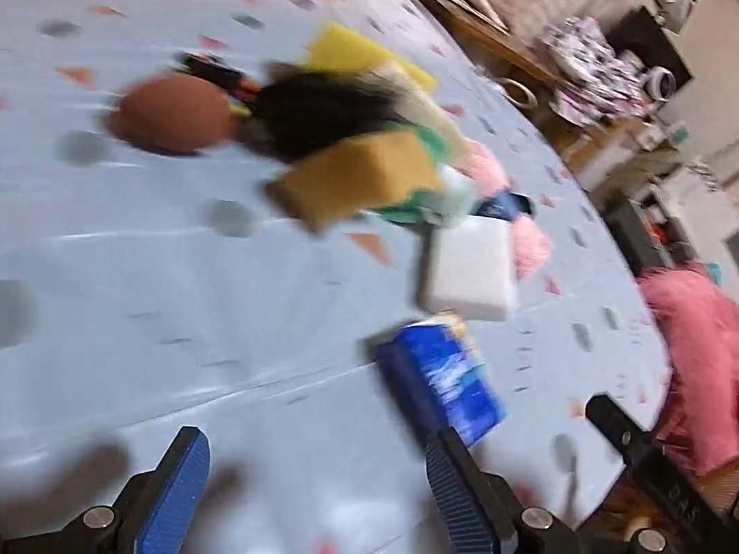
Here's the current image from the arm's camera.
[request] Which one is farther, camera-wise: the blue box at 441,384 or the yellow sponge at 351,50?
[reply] the yellow sponge
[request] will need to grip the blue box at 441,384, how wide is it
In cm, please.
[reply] around 5.3 centimetres
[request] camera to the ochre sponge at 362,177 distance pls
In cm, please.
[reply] around 23.3 centimetres
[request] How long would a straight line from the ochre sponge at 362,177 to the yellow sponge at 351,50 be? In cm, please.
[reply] around 15.3 centimetres
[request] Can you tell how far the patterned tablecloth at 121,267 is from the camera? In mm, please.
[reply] around 192 millimetres
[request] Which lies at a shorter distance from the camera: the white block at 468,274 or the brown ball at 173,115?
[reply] the brown ball
